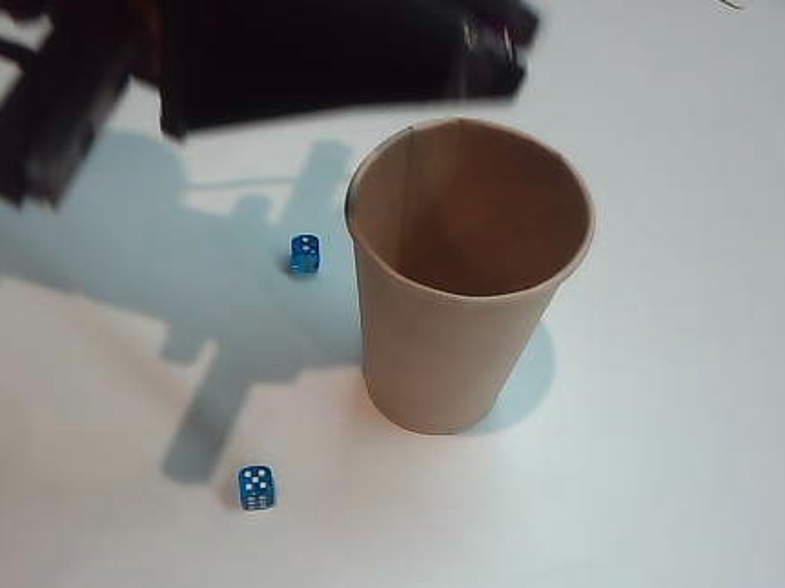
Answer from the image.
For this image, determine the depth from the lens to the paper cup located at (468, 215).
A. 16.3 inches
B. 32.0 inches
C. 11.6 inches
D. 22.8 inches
C. 11.6 inches
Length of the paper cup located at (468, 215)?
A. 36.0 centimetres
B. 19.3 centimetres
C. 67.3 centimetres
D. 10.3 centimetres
D. 10.3 centimetres
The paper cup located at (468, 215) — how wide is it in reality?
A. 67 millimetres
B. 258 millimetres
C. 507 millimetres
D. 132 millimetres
A. 67 millimetres
